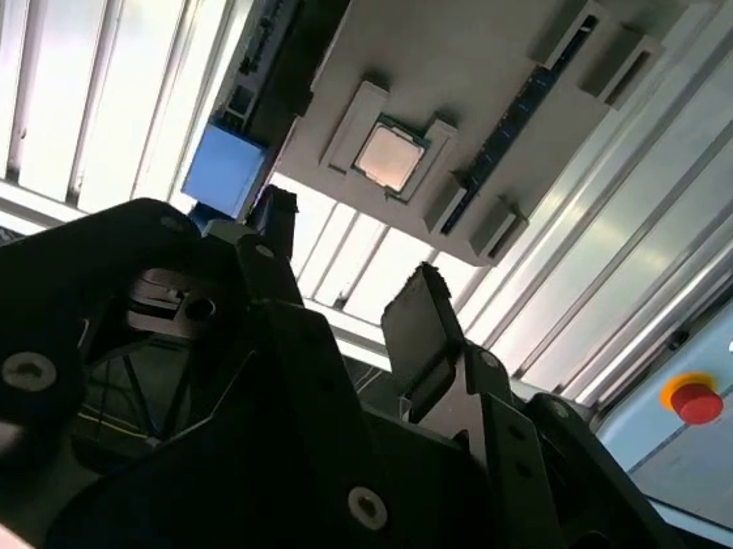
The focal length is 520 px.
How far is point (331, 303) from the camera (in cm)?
38.7
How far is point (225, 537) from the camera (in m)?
0.06
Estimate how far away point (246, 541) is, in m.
0.06
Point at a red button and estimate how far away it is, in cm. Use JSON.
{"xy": [697, 401], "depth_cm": 36.0}
